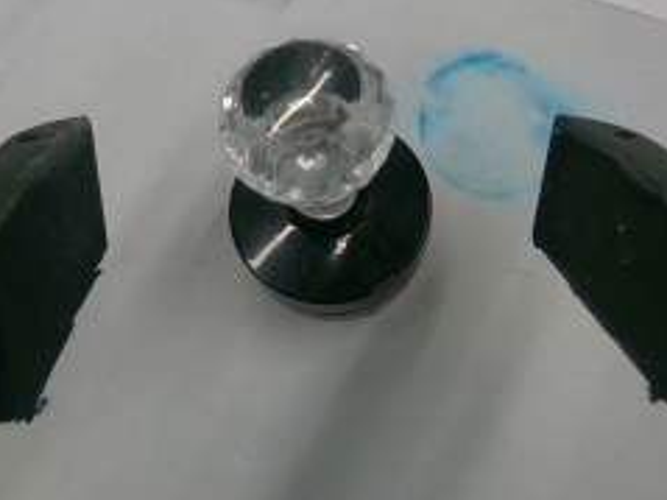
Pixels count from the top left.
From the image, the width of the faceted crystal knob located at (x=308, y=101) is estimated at 3.2 cm.
